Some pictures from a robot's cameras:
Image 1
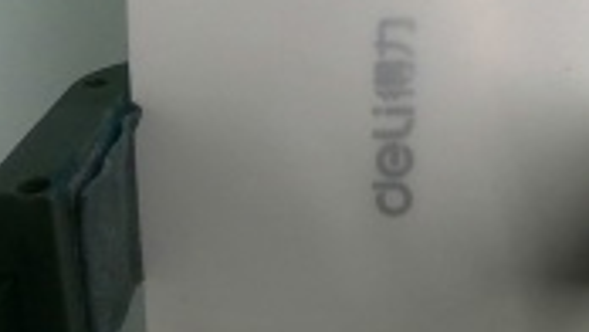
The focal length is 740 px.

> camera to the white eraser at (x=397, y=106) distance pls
Roughly 87 millimetres
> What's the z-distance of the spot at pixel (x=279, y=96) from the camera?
Roughly 88 millimetres
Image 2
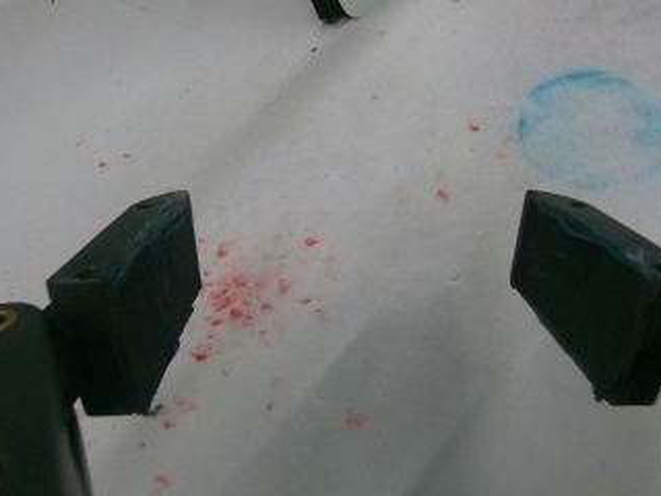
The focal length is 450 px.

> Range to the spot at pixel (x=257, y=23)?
Roughly 218 millimetres
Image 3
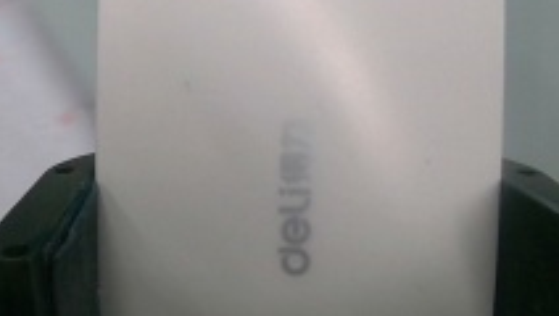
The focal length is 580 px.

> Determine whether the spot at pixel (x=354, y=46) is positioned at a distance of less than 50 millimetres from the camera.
Nope
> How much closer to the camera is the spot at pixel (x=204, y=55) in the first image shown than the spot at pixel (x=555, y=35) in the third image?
66 millimetres
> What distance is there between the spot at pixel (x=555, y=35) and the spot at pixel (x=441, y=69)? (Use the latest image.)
Roughly 82 millimetres
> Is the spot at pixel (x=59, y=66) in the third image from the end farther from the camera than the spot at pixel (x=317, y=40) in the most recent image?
Yep
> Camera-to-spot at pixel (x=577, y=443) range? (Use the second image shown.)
Roughly 106 millimetres
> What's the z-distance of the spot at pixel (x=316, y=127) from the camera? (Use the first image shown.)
Roughly 89 millimetres
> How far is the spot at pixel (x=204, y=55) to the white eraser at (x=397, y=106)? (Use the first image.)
Roughly 24 millimetres
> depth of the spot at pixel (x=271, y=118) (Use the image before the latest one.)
Roughly 184 millimetres
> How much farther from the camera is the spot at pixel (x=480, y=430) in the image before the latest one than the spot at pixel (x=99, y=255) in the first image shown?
34 millimetres
